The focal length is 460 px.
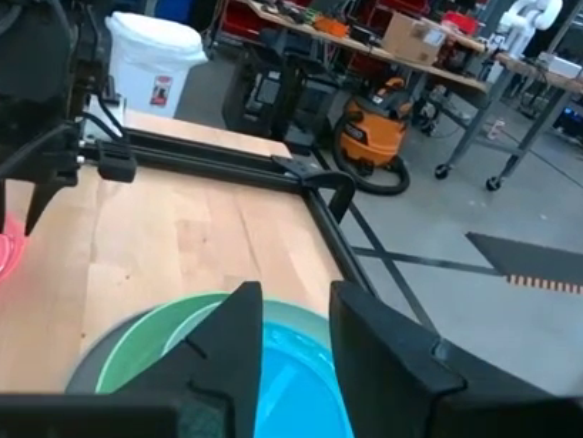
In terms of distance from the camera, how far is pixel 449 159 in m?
3.952

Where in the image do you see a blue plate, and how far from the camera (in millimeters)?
(281, 397), 363 millimeters

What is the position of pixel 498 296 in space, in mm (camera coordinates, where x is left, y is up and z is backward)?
(-1038, -390, -2440)

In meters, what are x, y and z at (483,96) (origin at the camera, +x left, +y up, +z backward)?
(-1.345, 0.864, -3.387)

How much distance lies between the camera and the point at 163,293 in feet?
1.431

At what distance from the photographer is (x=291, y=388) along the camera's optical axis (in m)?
0.374

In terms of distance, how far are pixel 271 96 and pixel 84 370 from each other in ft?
9.006

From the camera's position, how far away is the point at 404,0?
3.858m

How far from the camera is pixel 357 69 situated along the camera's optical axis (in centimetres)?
340.4

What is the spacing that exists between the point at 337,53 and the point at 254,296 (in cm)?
349.6

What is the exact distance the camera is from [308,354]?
398 millimetres

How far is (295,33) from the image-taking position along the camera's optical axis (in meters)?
3.188

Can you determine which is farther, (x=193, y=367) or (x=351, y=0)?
(x=351, y=0)

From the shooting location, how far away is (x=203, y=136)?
742 mm

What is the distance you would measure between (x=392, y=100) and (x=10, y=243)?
2.941 metres

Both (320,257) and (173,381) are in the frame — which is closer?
(173,381)

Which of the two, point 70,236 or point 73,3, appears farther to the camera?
point 70,236

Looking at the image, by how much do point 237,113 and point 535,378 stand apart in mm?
2121
